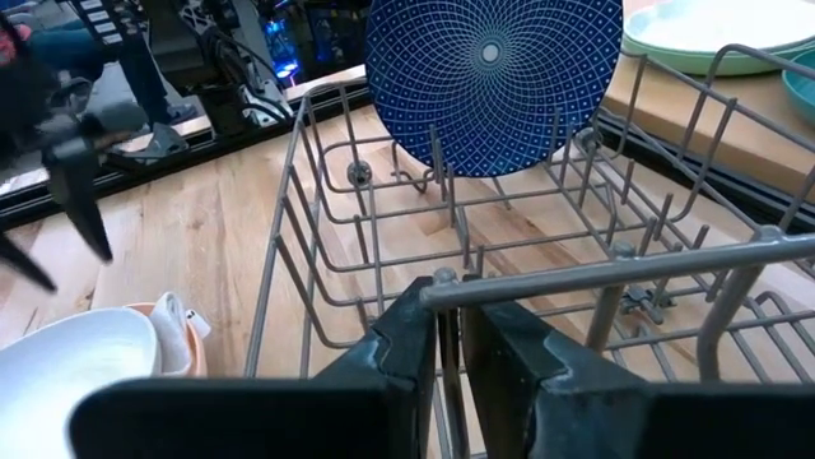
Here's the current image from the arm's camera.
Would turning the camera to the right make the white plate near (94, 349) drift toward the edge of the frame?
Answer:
Yes
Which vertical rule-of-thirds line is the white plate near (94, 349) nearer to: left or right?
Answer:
Left
